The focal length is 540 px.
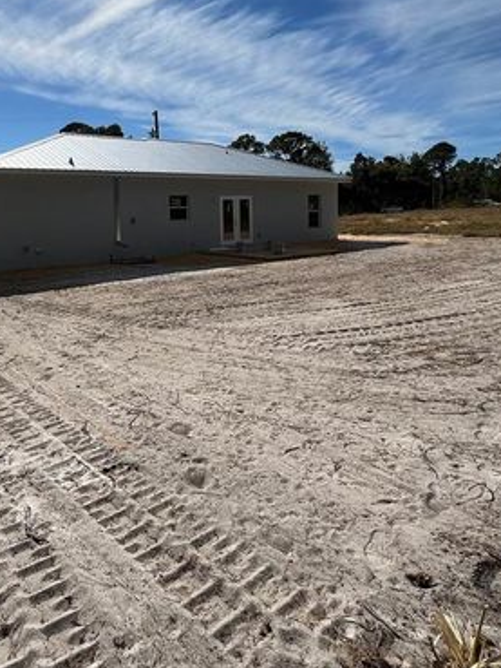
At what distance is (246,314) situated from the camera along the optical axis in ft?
27.7

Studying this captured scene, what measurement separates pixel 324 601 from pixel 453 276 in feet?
35.5

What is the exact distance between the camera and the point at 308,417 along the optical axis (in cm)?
446

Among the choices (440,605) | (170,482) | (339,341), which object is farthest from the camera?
(339,341)

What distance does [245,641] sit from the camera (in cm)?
231

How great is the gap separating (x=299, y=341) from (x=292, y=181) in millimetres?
14315

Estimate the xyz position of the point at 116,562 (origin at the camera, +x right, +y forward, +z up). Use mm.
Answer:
(-641, 2701, -1047)

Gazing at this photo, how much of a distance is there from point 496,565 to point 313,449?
130 centimetres

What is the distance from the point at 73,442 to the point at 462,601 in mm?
2497

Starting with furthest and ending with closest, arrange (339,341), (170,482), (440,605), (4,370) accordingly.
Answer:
1. (339,341)
2. (4,370)
3. (170,482)
4. (440,605)

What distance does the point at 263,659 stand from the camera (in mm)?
2235

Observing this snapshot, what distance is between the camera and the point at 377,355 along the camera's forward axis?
6213mm

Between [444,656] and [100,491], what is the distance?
6.12 ft

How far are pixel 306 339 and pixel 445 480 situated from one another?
3474mm

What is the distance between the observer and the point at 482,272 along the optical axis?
499 inches

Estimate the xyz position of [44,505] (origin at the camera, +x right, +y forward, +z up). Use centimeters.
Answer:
(-116, 311, -94)

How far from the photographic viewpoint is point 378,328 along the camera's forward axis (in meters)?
7.47

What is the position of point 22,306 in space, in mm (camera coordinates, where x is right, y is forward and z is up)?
(-3951, 9046, 464)

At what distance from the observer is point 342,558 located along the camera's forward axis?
281 cm

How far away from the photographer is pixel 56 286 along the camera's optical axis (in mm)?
11167

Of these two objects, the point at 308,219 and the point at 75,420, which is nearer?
the point at 75,420

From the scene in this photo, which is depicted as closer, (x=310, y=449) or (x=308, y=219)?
(x=310, y=449)

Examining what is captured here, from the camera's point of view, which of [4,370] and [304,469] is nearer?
[304,469]
